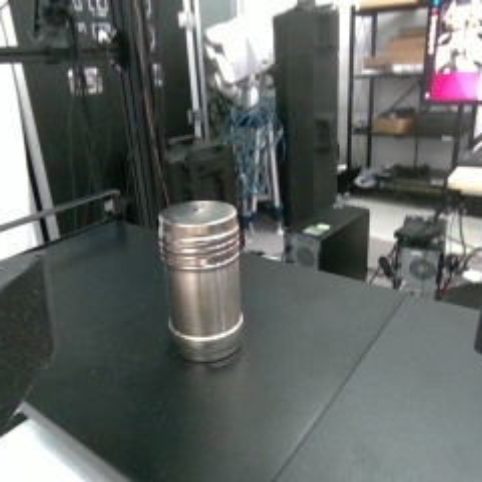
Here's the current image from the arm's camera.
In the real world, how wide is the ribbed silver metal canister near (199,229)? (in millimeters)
36 millimeters

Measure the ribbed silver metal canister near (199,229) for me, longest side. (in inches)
3.3 inches

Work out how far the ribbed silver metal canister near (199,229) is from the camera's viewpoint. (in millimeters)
208 millimeters

